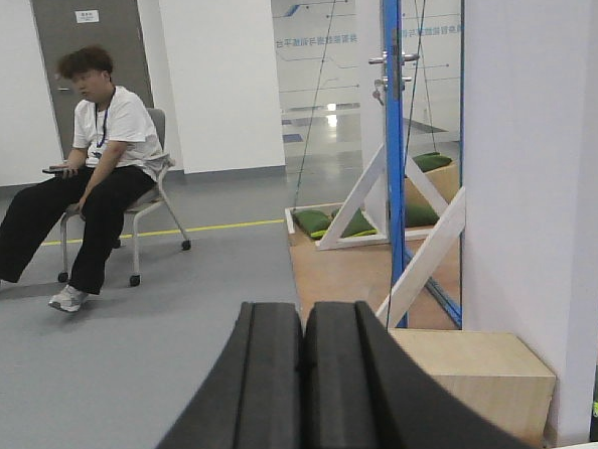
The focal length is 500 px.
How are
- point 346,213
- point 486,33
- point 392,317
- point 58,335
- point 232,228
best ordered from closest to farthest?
1. point 486,33
2. point 392,317
3. point 58,335
4. point 346,213
5. point 232,228

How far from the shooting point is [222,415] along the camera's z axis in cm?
7.8

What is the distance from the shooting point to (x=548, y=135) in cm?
114.6

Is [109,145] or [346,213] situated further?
[346,213]

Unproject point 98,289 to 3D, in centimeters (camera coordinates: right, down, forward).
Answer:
(-96.0, 30.9, 241.9)

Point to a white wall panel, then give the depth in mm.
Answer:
[535, 182], 1230 mm

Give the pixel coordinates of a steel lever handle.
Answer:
(408,57)

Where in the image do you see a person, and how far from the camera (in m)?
(97, 172), 2.508 m

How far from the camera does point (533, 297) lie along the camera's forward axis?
4.330ft

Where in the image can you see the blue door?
(392, 162)

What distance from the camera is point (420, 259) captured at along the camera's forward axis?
1.745 metres

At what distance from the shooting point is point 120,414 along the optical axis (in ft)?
5.498

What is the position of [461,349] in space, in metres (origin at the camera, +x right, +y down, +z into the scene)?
(0.429, 0.331, 1.337)

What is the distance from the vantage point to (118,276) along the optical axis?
283.8 centimetres

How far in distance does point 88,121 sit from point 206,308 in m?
1.198

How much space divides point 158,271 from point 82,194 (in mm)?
587

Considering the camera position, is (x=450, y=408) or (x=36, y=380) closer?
(x=450, y=408)

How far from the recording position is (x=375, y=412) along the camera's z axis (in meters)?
0.082

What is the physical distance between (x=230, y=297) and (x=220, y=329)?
1.016 ft

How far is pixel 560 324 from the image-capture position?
3.965 ft

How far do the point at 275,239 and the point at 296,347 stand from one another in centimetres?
315.5
